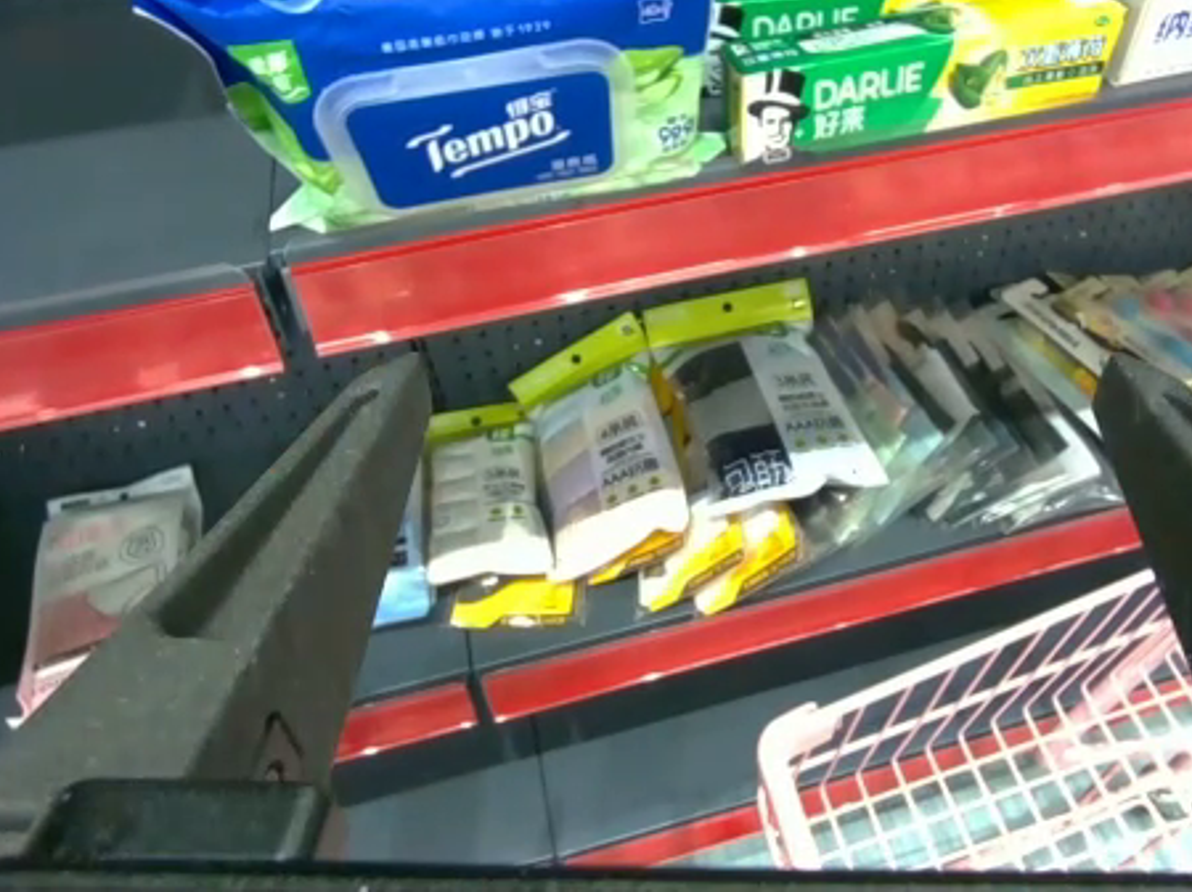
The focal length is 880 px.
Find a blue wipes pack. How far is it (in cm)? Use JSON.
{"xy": [472, 80], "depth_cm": 28.9}
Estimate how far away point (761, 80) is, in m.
0.342
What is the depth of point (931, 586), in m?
0.690
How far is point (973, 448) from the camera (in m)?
0.703
